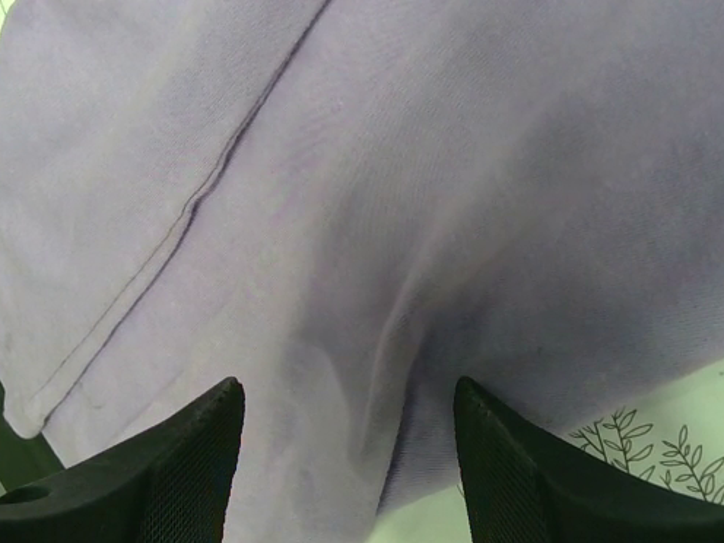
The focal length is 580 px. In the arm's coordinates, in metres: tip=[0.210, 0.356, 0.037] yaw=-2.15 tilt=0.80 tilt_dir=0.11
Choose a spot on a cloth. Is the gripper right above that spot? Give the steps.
Cloth: at (524, 177)
Spot straight below the gripper: (381, 369)
Error right in the image ≈ 0.036 m
Error up in the image ≈ 0.055 m
Image right, in the arm's axes = (cos(yaw), sin(yaw)) = (cos(-2.15), sin(-2.15)) = (-0.547, -0.837)
Image up, in the arm's axes = (-sin(yaw), cos(yaw)) = (0.837, -0.547)
Move = error right × image right + error up × image up = 0.036 × (-0.547, -0.837) + 0.055 × (0.837, -0.547) = (0.026, -0.060) m
New position = tip + move = (0.210, 0.356) + (0.026, -0.060) = (0.236, 0.296) m
Distance to move = √(0.026² + (-0.060)²) = 0.065 m
Lined up (within 0.02 m)? 0.065 ≥ 0.02, so no
